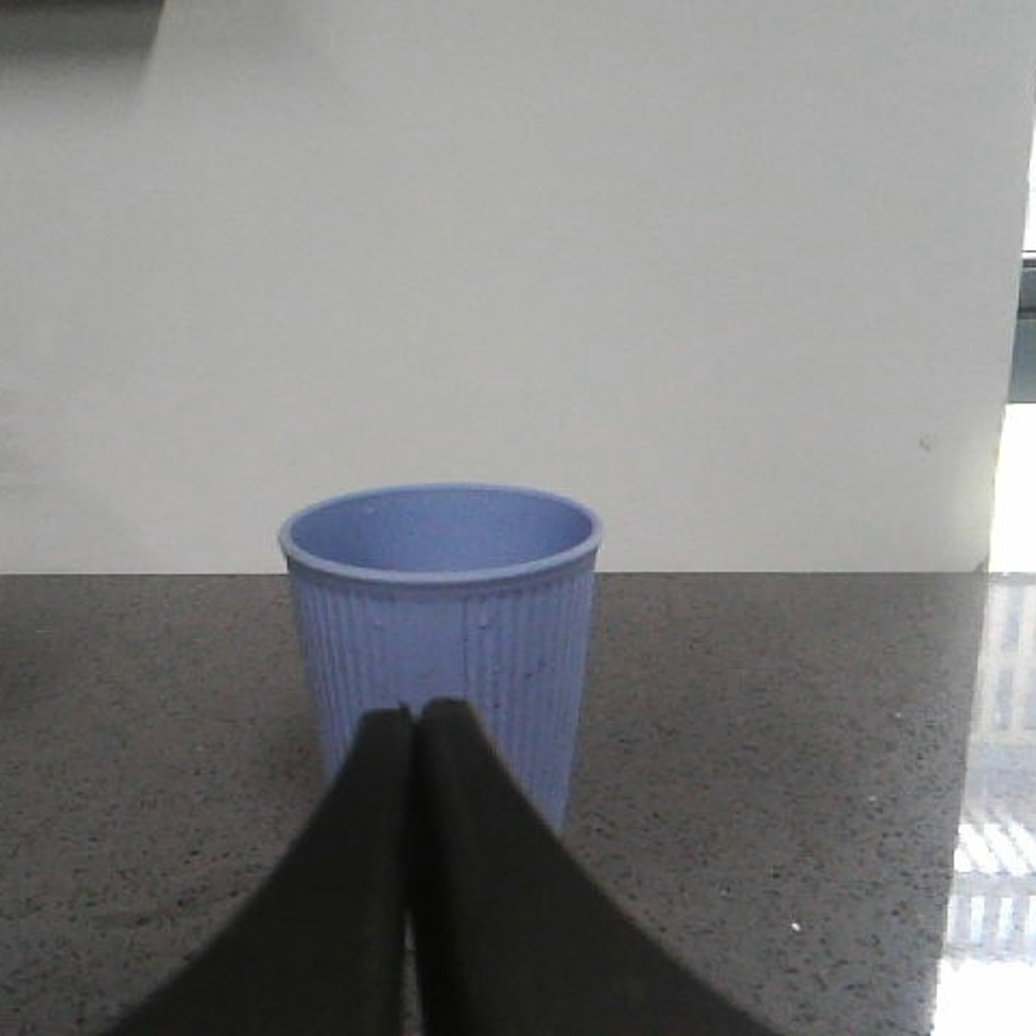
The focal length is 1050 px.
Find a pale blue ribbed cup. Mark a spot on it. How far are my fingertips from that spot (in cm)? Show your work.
Where the fingertips would meet: at (431, 782), depth ≈ 11.7 cm
Pale blue ribbed cup: at (452, 588), depth ≈ 23.0 cm
Forward = object depth - fingertip depth = 23.0 - 11.7 = 11.3 cm
Right of the fingertips ≈ 0.5 cm
Down from the fingertips ≈ -1.2 cm
Straight-line distance = sqrt(forward^2 + right^2 + down^2) = sqrt(11.3^2 + 0.5^2 + (-1.2)^2) = 11.4 cm
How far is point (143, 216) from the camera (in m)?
0.525
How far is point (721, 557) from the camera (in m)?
0.539
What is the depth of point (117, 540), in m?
0.561
